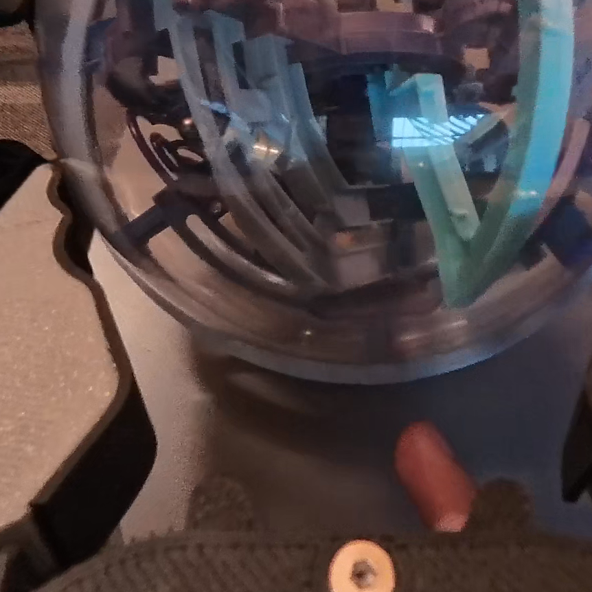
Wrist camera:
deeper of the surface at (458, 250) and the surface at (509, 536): surface at (458, 250)
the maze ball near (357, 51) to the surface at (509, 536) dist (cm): 7.4
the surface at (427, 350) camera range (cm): 11.6
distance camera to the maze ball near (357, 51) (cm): 8.9
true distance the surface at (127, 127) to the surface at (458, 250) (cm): 6.6
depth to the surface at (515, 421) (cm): 17.9
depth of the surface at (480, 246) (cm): 10.0
